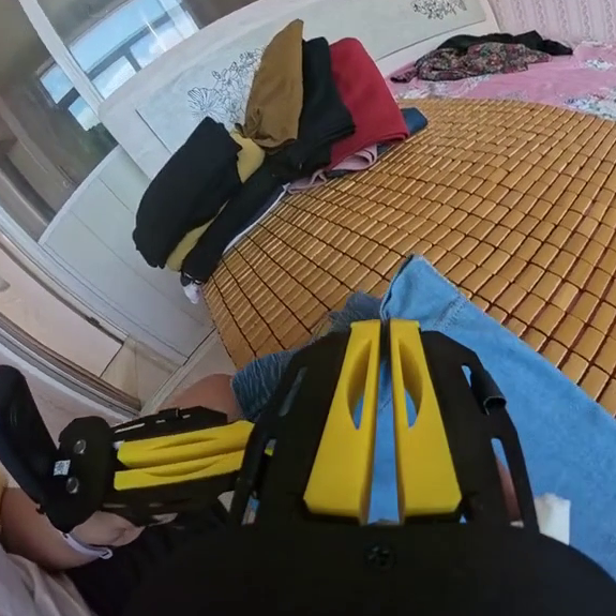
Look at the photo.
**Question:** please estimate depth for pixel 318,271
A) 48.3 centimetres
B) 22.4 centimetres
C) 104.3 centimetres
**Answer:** A)

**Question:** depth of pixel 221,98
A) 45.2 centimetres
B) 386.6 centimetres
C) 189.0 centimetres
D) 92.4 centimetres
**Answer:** D)

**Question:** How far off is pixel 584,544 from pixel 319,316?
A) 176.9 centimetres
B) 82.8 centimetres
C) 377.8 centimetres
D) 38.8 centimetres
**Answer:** D)

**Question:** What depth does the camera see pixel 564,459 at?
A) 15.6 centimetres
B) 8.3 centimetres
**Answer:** A)

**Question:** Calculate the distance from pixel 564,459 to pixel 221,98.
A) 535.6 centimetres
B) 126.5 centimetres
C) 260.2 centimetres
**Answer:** B)

